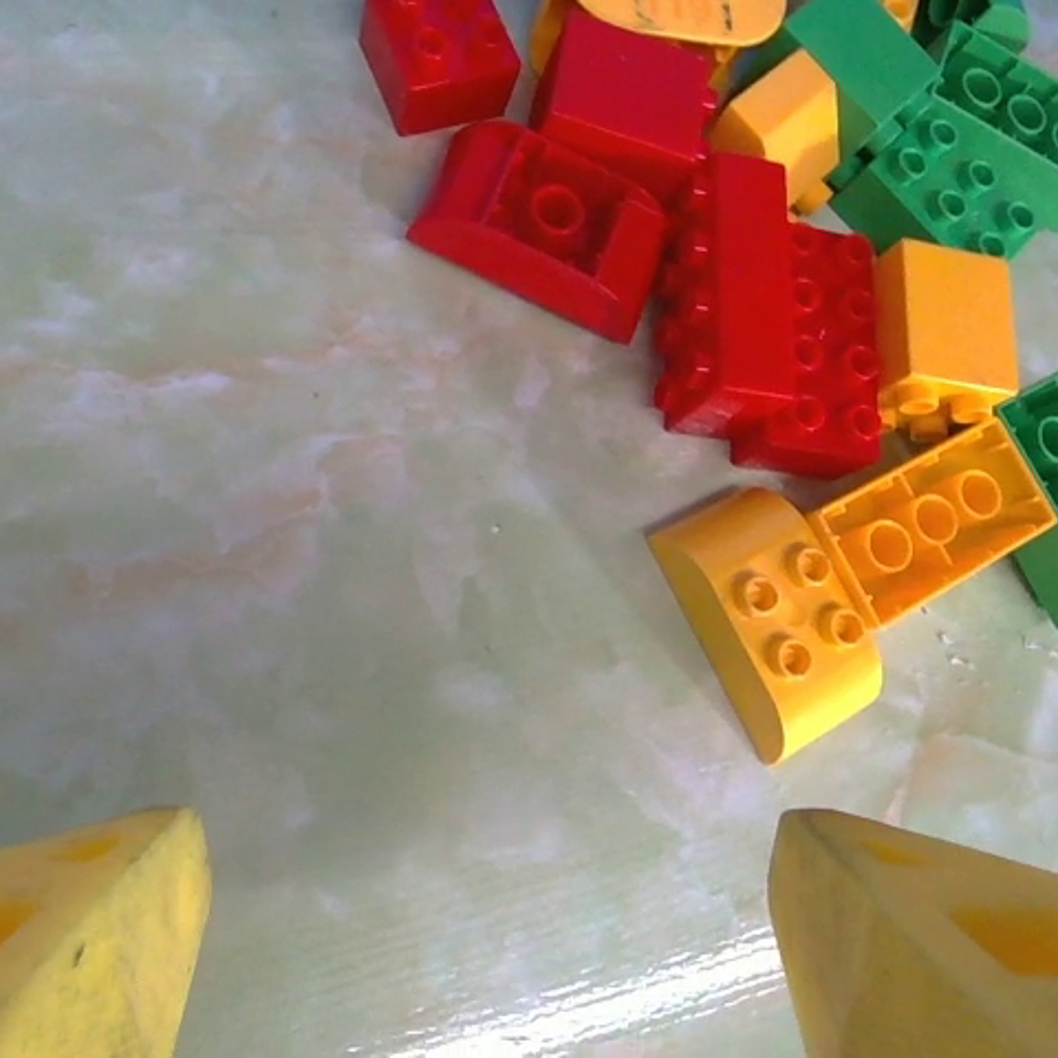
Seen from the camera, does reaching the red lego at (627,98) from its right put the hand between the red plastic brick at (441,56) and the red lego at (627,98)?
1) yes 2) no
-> 2)
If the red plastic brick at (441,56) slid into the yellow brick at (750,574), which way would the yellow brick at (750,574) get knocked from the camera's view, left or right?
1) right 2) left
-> 1)
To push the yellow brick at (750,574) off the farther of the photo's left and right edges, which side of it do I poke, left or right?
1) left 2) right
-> 2)
